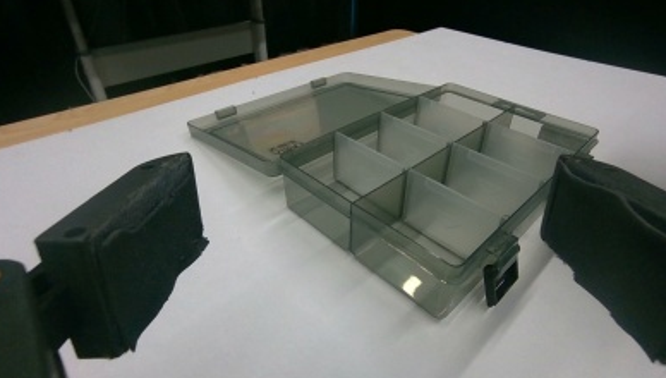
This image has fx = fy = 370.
Q: Could you figure out which of point (460, 232) and point (254, 26) is farther away?
A: For point (460, 232) versus point (254, 26), the deeper object is point (254, 26).
Q: How far from point (572, 353) is point (160, 371), in cm? No need to be exact.
A: The direct distance between point (160, 371) and point (572, 353) works out to 19 cm.
Q: Give the depth of point (26, 62) relative to the camera. (in cm) No need to be exact.
A: Point (26, 62) appears at a camera distance of 136 cm.
Q: In the actual world, point (254, 26) is how far from point (306, 272), in cm? No need to be exact.
A: The vector from point (254, 26) to point (306, 272) has a length of 158 cm.
Q: Given point (33, 88) and point (306, 272), return the one closer to the camera.
A: Between point (33, 88) and point (306, 272), the one more in the foreground is point (306, 272).
